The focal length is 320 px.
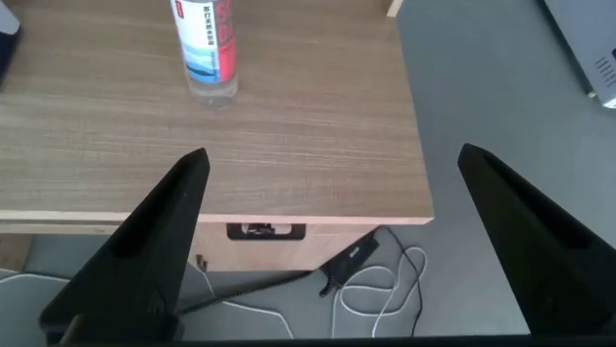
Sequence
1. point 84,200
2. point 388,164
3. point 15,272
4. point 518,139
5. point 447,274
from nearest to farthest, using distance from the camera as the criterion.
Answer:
point 84,200
point 388,164
point 15,272
point 447,274
point 518,139

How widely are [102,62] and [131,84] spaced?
53 mm

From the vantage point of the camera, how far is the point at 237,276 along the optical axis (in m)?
1.013

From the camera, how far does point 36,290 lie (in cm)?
87.6

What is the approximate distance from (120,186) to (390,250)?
1.008 m

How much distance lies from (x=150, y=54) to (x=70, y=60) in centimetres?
9.4

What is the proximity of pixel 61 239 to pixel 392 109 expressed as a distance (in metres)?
1.034

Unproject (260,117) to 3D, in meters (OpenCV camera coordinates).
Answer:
(-0.062, -0.074, 0.420)

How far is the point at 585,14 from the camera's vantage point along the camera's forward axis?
152.6 centimetres

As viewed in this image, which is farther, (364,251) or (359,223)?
(364,251)

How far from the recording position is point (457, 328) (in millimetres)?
1116

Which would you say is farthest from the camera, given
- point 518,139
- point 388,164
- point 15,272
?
point 518,139

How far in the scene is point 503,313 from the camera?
1175 millimetres

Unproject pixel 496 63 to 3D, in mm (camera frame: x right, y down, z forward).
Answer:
(1045, -613, 1767)

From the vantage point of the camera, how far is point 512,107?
5.340ft

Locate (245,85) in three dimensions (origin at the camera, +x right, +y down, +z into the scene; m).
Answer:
(-0.086, -0.120, 0.437)

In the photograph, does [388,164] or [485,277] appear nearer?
[388,164]

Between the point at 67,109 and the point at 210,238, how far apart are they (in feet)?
0.851

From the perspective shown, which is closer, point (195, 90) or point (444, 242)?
point (195, 90)

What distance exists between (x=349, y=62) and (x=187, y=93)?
0.815 feet

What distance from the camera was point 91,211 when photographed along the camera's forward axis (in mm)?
324

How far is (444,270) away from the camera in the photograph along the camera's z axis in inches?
47.14

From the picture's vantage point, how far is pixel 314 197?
1.271ft
